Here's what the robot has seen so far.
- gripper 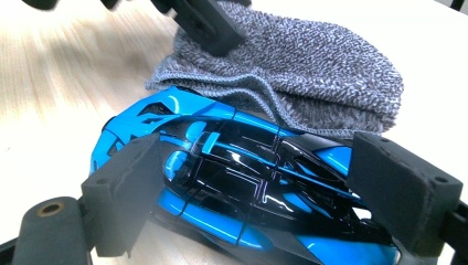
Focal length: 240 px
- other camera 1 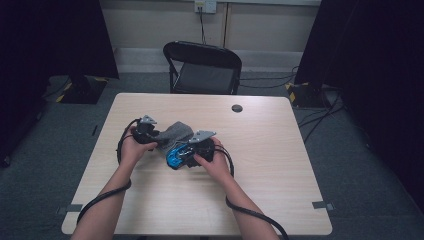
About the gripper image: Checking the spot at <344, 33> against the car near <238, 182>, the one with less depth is the car near <238, 182>.
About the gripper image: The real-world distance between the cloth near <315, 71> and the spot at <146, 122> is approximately 0.09m.
